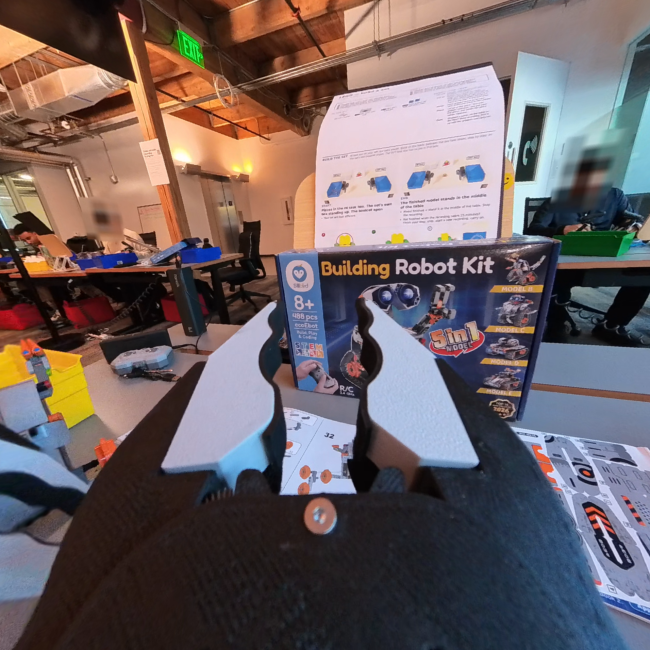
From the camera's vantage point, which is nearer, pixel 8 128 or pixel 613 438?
pixel 613 438

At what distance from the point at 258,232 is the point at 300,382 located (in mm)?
3095

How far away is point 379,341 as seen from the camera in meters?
0.102

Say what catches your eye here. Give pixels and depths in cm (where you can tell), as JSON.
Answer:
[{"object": "grey controller", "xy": [143, 359], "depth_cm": 55.1}, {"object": "upright kit box", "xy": [415, 327]}, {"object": "printed sheet", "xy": [408, 161], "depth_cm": 42.7}, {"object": "yellow bin", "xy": [65, 383], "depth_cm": 40.2}, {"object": "sticker sheet", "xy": [599, 507], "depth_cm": 24.6}, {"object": "open instruction booklet", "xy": [316, 454], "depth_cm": 32.9}]

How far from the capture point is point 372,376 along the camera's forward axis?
9.5 cm

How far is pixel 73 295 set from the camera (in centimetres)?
325.3

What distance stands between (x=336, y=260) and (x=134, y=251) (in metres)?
2.925

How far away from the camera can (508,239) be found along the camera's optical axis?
0.306 m

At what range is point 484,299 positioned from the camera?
12.11 inches

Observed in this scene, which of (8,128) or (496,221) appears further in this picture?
(8,128)

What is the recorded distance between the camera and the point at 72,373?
0.408 meters

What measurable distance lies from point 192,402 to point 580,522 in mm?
337

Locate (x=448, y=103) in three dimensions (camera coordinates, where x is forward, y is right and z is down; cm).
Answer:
(42.2, 19.1, -34.2)

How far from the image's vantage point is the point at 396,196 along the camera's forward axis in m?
0.435

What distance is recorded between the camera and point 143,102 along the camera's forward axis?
9.470 ft

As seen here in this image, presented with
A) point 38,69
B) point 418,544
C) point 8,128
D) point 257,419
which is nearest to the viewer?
point 418,544

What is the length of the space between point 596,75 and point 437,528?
516.2 cm

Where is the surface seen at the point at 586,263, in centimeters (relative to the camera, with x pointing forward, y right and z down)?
(127.9, 122.3, -28.9)
